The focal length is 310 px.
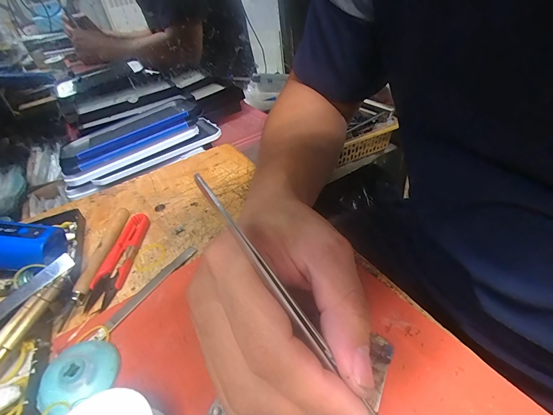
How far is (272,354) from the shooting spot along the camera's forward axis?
113 mm

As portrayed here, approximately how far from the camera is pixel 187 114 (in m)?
0.397

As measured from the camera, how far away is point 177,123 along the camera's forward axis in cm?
39.8

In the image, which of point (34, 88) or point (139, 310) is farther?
point (34, 88)

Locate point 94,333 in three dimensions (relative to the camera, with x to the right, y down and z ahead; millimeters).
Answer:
(-124, 86, 212)

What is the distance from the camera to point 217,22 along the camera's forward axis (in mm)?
537

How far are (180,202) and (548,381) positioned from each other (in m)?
0.384

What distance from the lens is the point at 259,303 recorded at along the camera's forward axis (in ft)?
0.399

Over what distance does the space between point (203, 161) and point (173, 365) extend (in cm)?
24.8

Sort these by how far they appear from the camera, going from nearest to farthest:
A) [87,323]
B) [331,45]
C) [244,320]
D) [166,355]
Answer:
1. [244,320]
2. [166,355]
3. [87,323]
4. [331,45]

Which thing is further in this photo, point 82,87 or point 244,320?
point 82,87

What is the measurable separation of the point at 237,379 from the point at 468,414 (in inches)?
4.70

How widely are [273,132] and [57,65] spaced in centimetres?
74.7

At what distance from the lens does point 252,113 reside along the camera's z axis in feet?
1.831

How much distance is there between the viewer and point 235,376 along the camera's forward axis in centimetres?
12.3

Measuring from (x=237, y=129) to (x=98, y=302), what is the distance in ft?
1.190

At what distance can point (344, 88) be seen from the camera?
33.0 cm

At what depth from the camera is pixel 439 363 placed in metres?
0.172

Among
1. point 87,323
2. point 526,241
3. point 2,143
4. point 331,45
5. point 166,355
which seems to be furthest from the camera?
point 2,143

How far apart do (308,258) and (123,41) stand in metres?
0.766

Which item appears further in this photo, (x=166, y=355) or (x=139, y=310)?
(x=139, y=310)

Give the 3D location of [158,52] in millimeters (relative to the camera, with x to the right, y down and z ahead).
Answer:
(-199, -263, 528)

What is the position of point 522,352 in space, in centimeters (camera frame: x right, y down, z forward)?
(22.5, 13.3, 28.5)
